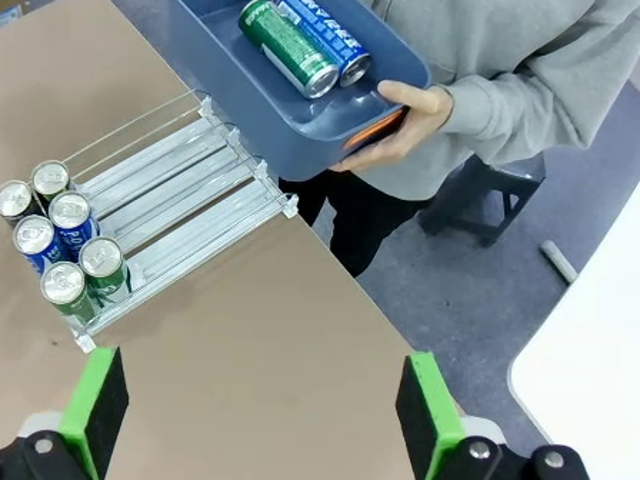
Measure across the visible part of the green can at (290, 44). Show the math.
Physical span: about 4.9 cm
Edges: (273, 62), (303, 33)
Span in the image = sqrt((303 - 273)^2 + (62 - 33)^2) = 42 px
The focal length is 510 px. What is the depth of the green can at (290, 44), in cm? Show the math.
Distance from the camera = focal length * physical span / span in the image = 510 * 4.9 / 42 = 59.5 cm
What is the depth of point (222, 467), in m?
0.620
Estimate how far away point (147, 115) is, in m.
0.844
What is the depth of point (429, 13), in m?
0.565
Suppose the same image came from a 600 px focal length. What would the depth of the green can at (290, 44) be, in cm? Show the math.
Distance from the camera = focal length * physical span / span in the image = 600 * 4.9 / 42 = 70.0 cm
